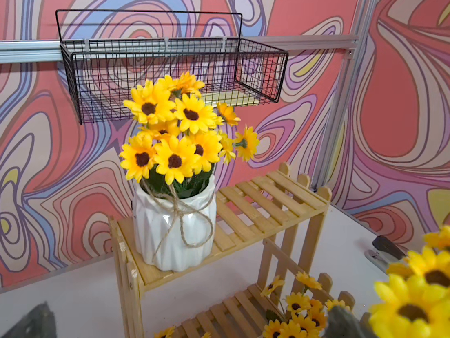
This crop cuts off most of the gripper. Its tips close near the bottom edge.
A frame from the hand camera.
Along the direction of approach, how far does the glazed sunflower pot located at column 176, row 257 lie ahead of the tips?
[A] 23.0 centimetres
[B] 37.1 centimetres
[C] 8.8 centimetres
[D] 14.3 centimetres
=> [D]
What's the left-right separation from the fingertips to the glazed sunflower pot located at column 176, row 257?
=> 0.8 centimetres left
